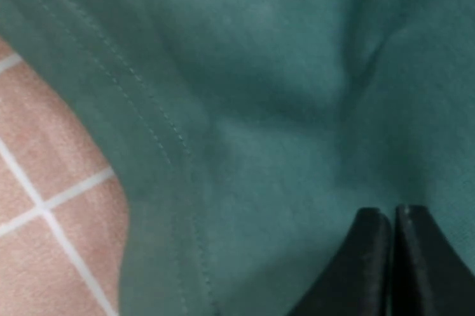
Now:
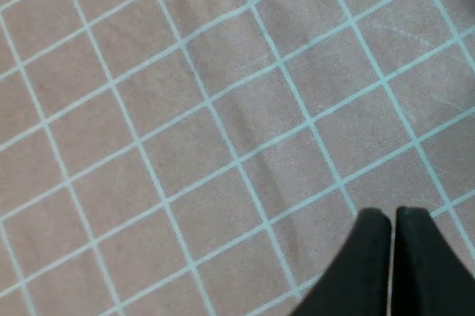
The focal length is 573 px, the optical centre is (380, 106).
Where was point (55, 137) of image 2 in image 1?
out of view
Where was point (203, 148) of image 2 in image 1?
out of view
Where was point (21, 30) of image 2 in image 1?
out of view
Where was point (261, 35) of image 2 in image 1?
out of view
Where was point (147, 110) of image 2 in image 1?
out of view
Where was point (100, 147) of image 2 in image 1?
out of view
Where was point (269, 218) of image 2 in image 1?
[47, 196]
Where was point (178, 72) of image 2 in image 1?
out of view
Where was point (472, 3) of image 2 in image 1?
out of view
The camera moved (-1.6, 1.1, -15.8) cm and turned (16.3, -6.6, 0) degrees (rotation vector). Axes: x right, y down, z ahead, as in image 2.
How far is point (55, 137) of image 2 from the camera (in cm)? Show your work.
In image 1: out of view, so can't triangulate
Depth ≈ 34.3 cm
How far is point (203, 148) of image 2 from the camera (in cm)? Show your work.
In image 1: out of view, so can't triangulate
Depth ≈ 33.1 cm
